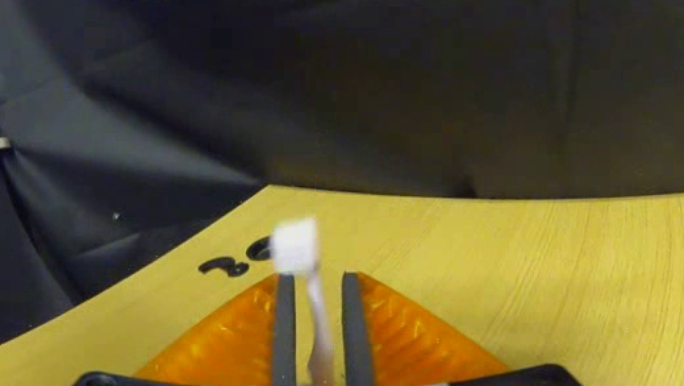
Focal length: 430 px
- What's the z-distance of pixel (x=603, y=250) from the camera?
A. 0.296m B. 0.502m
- A. 0.296m
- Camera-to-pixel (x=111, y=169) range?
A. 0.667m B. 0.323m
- A. 0.667m
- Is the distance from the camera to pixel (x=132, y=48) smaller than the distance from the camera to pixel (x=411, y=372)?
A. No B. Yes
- A. No
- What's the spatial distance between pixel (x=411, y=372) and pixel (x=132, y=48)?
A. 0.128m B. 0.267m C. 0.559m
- C. 0.559m
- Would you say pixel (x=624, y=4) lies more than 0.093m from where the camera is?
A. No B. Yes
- B. Yes
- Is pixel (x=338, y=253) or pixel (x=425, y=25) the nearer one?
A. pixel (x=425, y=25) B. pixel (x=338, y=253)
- A. pixel (x=425, y=25)
